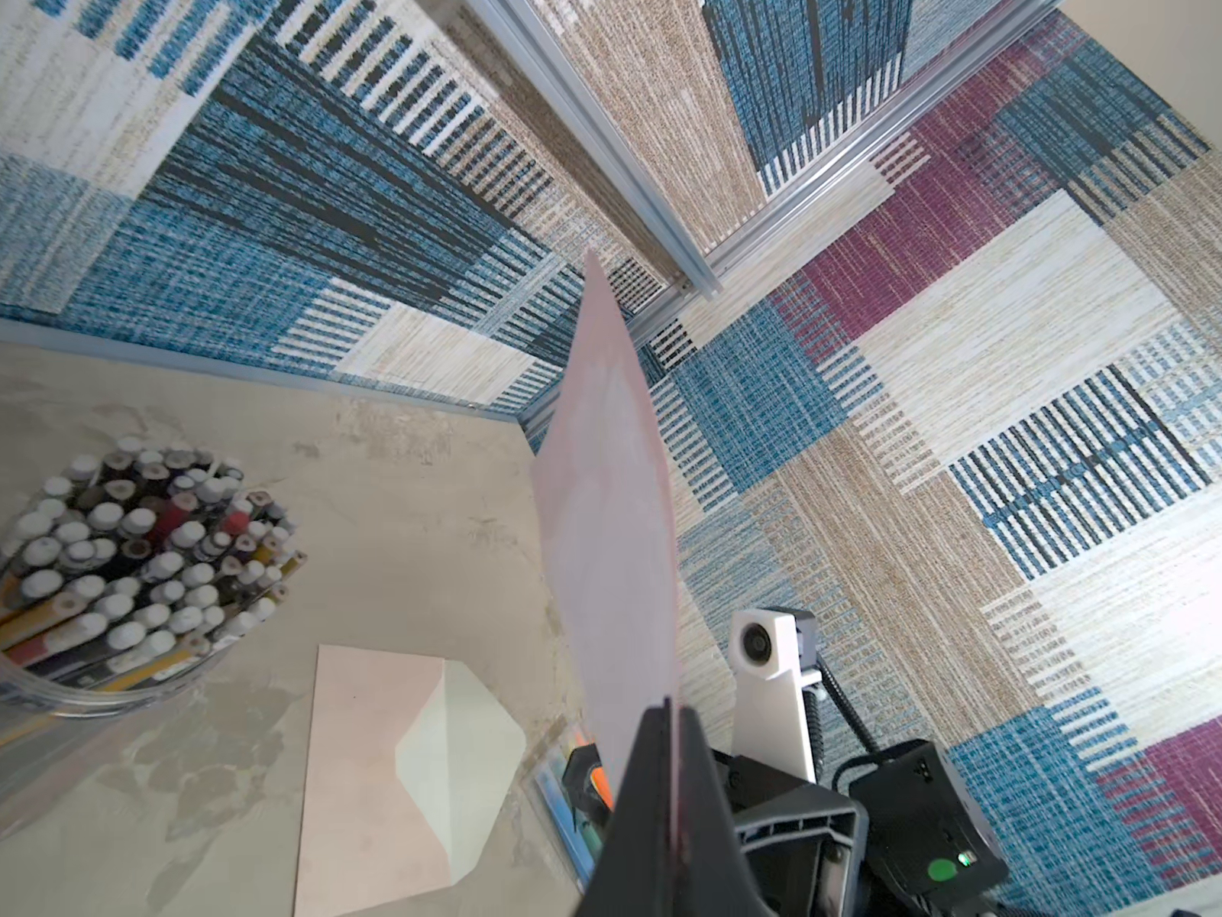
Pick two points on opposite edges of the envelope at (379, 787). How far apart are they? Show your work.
True span ≈ 16.3 cm
Opposite edges: (305, 780), (504, 799)
Apparent span = sqrt((504 - 305)^2 + (799 - 780)^2) = 200 px
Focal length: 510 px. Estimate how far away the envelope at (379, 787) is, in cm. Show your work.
Depth = focal length * true span / apparent span = 510 * 16.3 / 200 = 41.6 cm
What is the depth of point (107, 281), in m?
0.379
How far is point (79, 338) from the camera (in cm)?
37.9
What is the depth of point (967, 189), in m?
0.691
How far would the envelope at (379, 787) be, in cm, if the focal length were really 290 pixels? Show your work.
Depth = focal length * true span / apparent span = 290 * 16.3 / 200 = 23.6 cm
